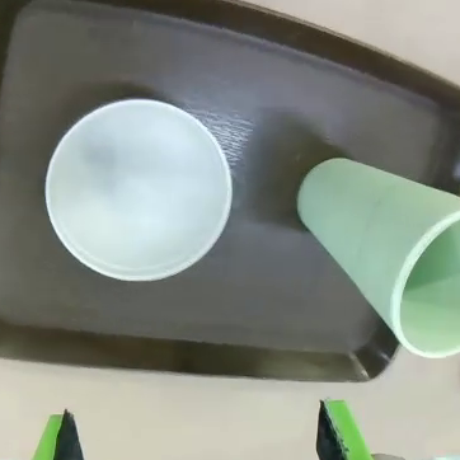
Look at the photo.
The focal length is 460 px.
[request] Facing the same way as the lens, would the tall mint green cup be off to your right or left? Format: JSON
[reply] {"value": "right"}
[request] Which side of the tall mint green cup would you tap to send it away from the middle of the picture, left or right? Format: JSON
[reply] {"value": "left"}
[request] If I poke the white bowl at <139, 178> on its right side, will it slide toward the centre of the photo? Format: JSON
[reply] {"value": "no"}
